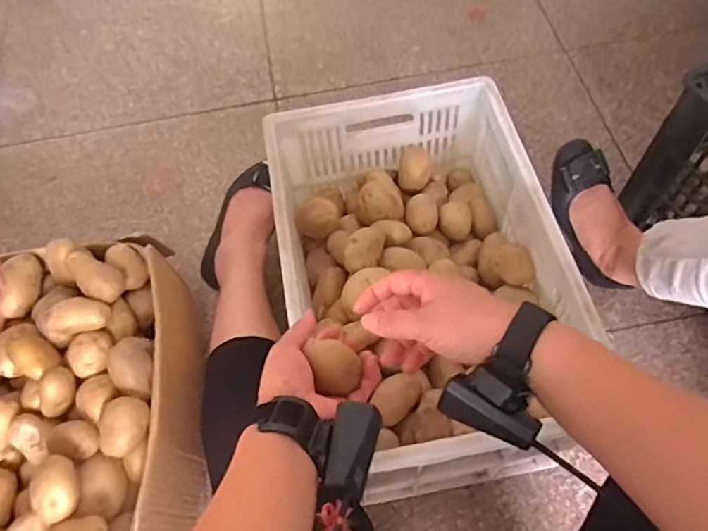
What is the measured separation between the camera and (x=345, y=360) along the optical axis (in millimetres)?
508

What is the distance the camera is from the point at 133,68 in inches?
48.57

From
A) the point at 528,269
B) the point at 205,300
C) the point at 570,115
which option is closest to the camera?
the point at 528,269

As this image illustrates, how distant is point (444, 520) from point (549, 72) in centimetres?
89.0

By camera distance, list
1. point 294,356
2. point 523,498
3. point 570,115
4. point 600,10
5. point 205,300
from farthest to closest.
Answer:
point 600,10, point 570,115, point 205,300, point 523,498, point 294,356

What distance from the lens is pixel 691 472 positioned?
32.4 centimetres

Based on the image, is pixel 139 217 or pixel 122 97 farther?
pixel 122 97

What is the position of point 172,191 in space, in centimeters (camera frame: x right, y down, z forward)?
(-34.1, -14.0, 105.7)

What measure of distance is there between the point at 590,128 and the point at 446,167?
364 millimetres

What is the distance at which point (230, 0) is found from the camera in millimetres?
1346

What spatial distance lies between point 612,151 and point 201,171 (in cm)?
77.8

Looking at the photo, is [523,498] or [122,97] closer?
[523,498]

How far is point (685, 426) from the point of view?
32.8 cm

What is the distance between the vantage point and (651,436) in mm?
339

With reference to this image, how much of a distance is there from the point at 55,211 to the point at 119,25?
534mm

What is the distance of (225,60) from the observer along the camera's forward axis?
122.0cm

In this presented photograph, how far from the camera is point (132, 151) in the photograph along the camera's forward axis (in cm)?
111.2

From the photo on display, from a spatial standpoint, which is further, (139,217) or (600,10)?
(600,10)

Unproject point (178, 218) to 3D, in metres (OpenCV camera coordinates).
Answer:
(-0.320, -0.085, 1.025)

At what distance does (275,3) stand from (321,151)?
0.704 metres

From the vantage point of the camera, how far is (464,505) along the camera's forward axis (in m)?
0.757

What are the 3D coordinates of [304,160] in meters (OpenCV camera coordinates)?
(-0.072, -0.155, 0.826)

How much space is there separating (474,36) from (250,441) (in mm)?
1090
